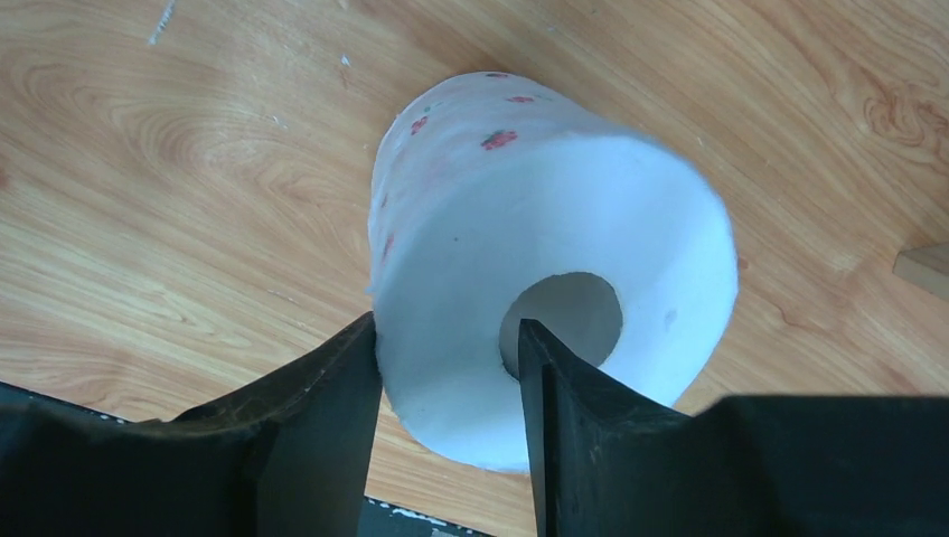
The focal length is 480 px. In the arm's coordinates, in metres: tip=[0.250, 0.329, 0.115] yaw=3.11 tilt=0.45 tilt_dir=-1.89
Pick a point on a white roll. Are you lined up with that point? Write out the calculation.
White roll: at (545, 220)
Where the gripper would land: (450, 323)
Gap right in the picture ≈ 0.023 m
Gap up in the picture ≈ 0.039 m
Picture right, in the arm's axes = (cos(yaw), sin(yaw)) = (cos(3.11), sin(3.11)) = (-1.000, 0.032)
Picture up, in the arm's axes = (-sin(yaw), cos(yaw)) = (-0.032, -1.000)
Move = gap right × picture right + gap up × picture up = 0.023 × (-1.000, 0.032) + 0.039 × (-0.032, -1.000) = (-0.024, -0.038) m
New position = tip + move = (0.250, 0.329) + (-0.024, -0.038) = (0.226, 0.291) m
Length of the move = √((-0.024)² + (-0.038)²) = 0.045 m
Lined up (within 0.02 m)? 0.045 ≥ 0.02, so no
